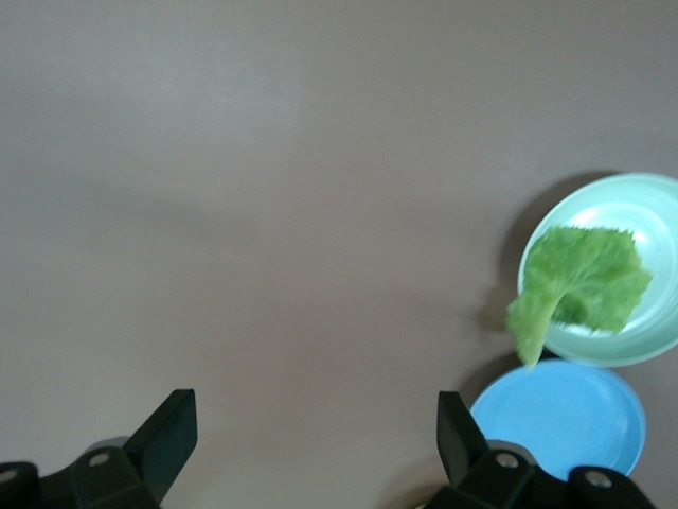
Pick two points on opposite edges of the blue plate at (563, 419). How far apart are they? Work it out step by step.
Actual span ~ 18.5 cm
Edge pixels: (500, 377), (640, 456)
Span in the image = sqrt((640 - 500)**2 + (456 - 377)**2) = 161 px
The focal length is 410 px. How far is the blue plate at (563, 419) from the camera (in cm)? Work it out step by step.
Depth = focal length * actual span / span in the image = 410 * 18.5 / 161 = 47.1 cm
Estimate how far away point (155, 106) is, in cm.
41.6
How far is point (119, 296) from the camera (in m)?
0.470
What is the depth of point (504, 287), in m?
0.443
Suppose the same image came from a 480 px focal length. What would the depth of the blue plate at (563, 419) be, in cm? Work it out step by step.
Depth = focal length * actual span / span in the image = 480 * 18.5 / 161 = 55.2 cm
